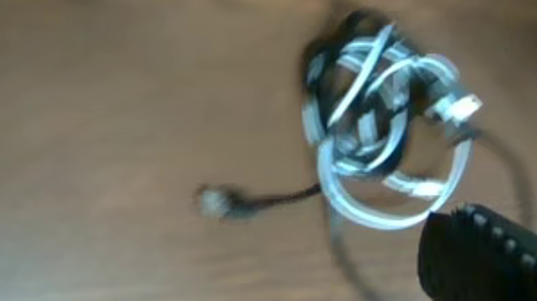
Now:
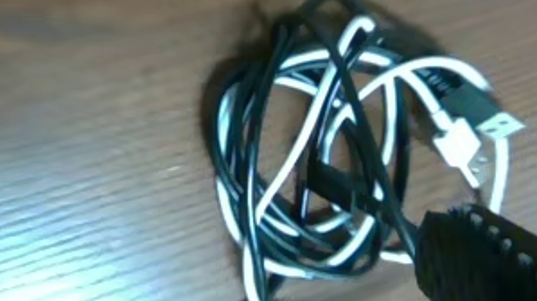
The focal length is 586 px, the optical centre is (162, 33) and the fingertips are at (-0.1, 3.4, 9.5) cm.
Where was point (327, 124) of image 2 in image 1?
[369, 85]
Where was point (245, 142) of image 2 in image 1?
[325, 82]
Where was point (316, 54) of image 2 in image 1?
[365, 42]
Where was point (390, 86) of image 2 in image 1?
[405, 70]
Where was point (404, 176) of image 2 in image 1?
[410, 131]
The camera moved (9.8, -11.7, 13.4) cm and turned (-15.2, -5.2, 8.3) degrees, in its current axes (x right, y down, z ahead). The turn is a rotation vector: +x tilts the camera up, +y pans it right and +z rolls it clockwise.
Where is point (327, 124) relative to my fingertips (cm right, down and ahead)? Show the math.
Same point in image 1: (369, 85)
Lens distortion: small
Without the rotation = (369, 85) rotated by (15.2, 5.2, -8.3) degrees = (430, -109)
Shift in y = -109 − 124 = -233 px
Pixels from centre = -109 − 33 = -142 px
Depth = (focal length × move down − pixels from centre × move ahead) / shift = (586 × (-11.7) − (-142) × 13.4) / (-233) = (-6856.2 − (-1902.8)) / (-233) = -4953.4 / (-233) = 21.3 cm
Right of the camera = (x − centre x) × depth / focal length = (327 − 162) × 21.3 / 586 = 6.0 cm
Down from the camera = (y − centre y) × depth / focal length = (124 − 33) × 21.3 / 586 = 3.3 cm
From the fingertips = (right, down, depth) − fingertips = (6.0, 3.3, 21.3) − (-0.1, 3.4, 9.5) = (6.1, -0.1, 11.8) cm
Between the fingers? no
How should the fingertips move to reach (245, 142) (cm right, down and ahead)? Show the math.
Same point in image 1: (325, 82)
Lens distortion: small
Without the rotation = (325, 82) rotated by (15.2, 5.2, -8.3) degrees = (382, -105)
Shift in y = -105 − 142 = -247 px
Pixels from centre = -105 − 33 = -138 px
Depth = (focal length × move down − pixels from centre × move ahead) / shift = (586 × (-11.7) − (-138) × 13.4) / (-247) = (-6856.2 − (-1849.2)) / (-247) = -5007 / (-247) = 20.3 cm
Right of the camera = (x − centre x) × depth / focal length = (245 − 162) × 20.3 / 586 = 2.9 cm
Down from the camera = (y − centre y) × depth / focal length = (142 − 33) × 20.3 / 586 = 3.8 cm
From the fingertips = (right, down, depth) − fingertips = (2.9, 3.8, 20.3) − (-0.1, 3.4, 9.5) = (3.0, 0.4, 10.8) cm
Between the fingers? no
